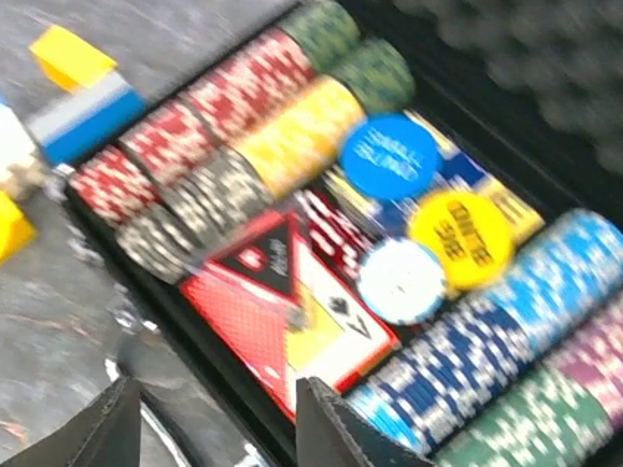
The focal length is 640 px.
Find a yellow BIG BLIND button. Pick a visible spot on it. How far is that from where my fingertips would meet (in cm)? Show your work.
Where the fingertips would meet: at (218, 390), depth: about 14.9 cm
Yellow BIG BLIND button: at (458, 223), depth: about 31.3 cm
Ahead = object depth - fingertip depth = 31.3 - 14.9 = 16.4 cm
Right of the fingertips: about 11.7 cm
Down from the fingertips: about -6.4 cm
Total distance = sqrt(ahead^2 + right^2 + down^2) = sqrt(16.4^2 + 11.7^2 + (-6.4)^2) = 21.1 cm
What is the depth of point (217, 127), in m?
0.343
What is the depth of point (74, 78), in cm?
38.9
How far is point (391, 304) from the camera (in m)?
0.307
